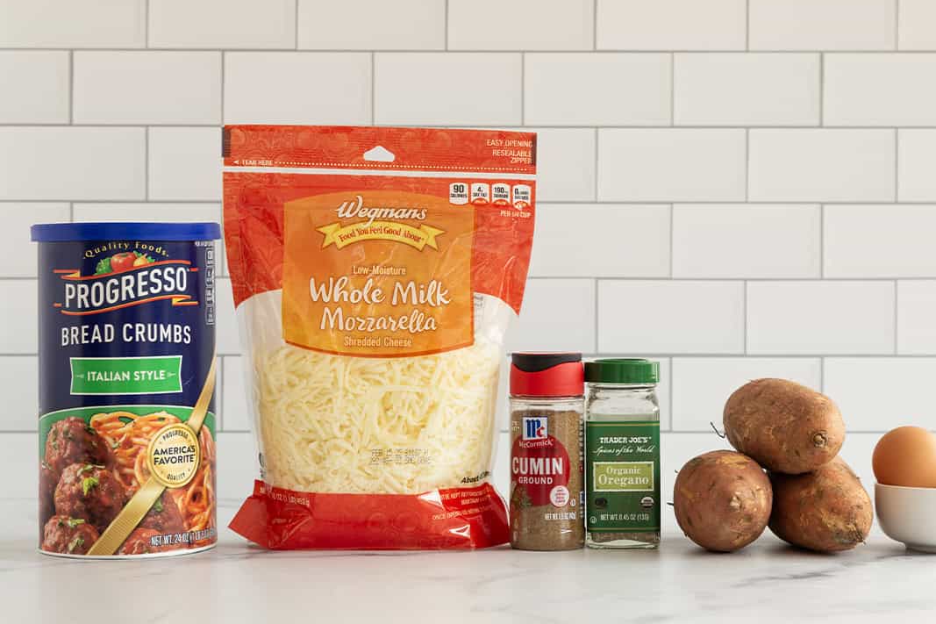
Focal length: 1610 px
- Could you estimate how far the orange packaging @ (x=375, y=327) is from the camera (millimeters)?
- 911 mm
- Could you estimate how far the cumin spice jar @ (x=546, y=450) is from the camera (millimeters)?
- 903 mm
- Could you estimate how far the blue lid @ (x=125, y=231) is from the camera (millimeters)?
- 870 mm
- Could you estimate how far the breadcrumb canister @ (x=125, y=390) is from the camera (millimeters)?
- 870 mm
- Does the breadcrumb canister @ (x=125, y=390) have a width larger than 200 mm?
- no
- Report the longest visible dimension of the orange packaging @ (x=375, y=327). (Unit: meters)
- 0.237 m
